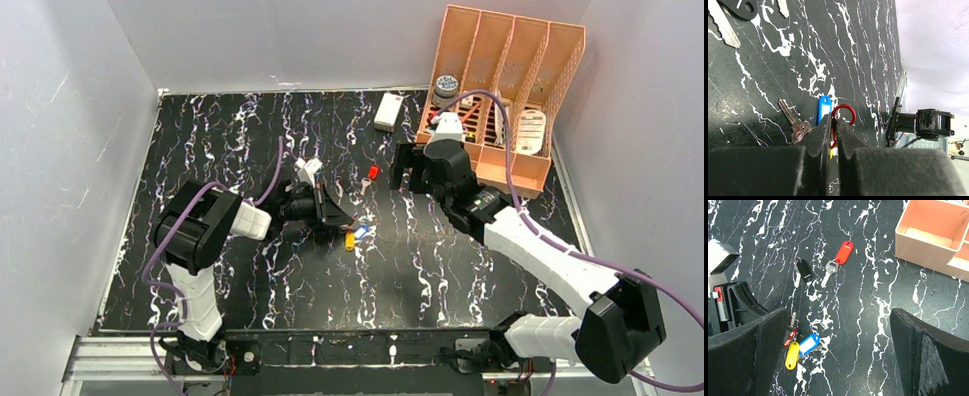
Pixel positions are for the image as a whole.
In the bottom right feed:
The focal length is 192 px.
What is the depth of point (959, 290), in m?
0.30
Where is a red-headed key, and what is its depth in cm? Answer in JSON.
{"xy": [844, 252], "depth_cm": 35.8}
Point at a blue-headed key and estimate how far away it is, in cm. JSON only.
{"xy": [809, 344], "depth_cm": 33.6}
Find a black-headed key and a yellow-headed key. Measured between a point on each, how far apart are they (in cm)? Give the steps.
Black-headed key: at (804, 269), depth ≈ 36.8 cm
Yellow-headed key: at (792, 355), depth ≈ 33.5 cm
Gap in the image plane ≈ 15.4 cm
Depth gap = 36.8 − 33.5 = 3.3 cm
Total distance = √(gap in the image plane² + depth gap²) = √(15.4² + 3.3²) = 15.7 cm
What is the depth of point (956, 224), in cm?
27.9
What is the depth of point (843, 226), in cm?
37.4
